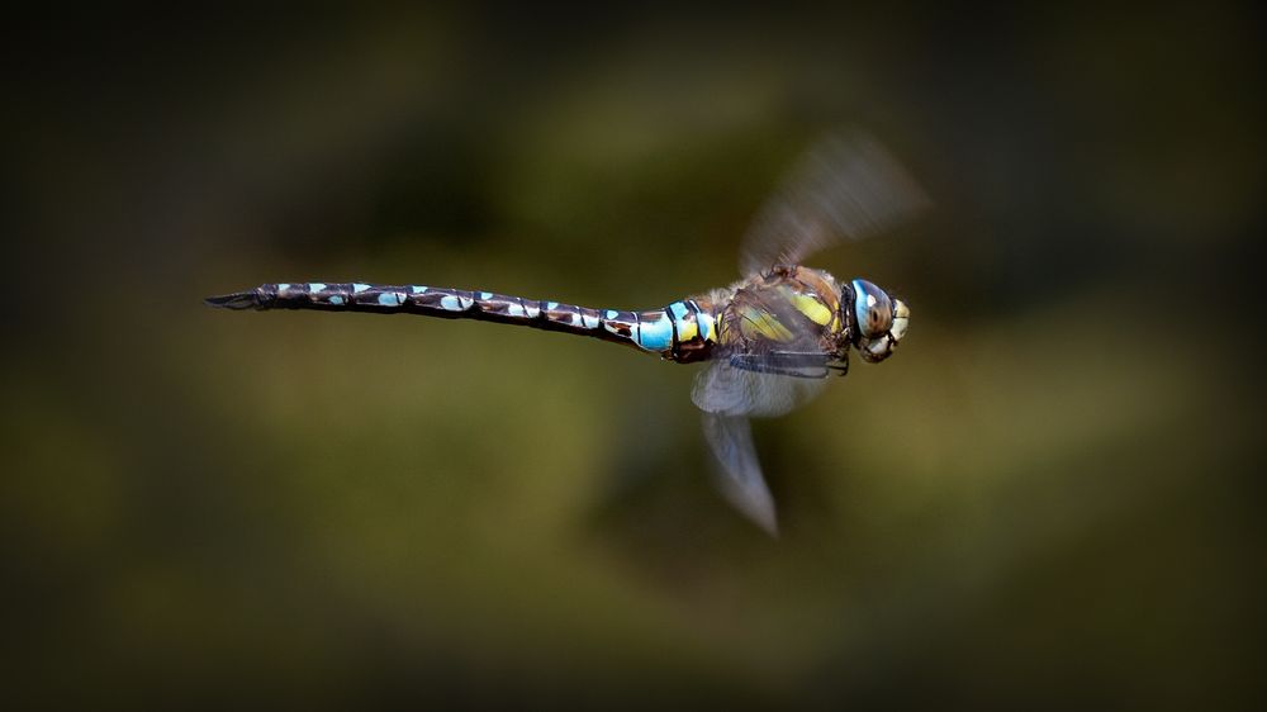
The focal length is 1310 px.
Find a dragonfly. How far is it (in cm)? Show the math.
Pixel: (719, 324)
Edges: (212, 304), (901, 299)
Span in the image = √((901 - 212)² + (304 - 299)²) = 689 px
True span ≈ 6.2 cm
Depth = focal length · true span / span in the image = 1310 · 6.2 / 689 = 11.8 cm
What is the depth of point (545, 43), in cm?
16.1
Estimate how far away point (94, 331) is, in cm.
14.7
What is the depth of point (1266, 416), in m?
0.160
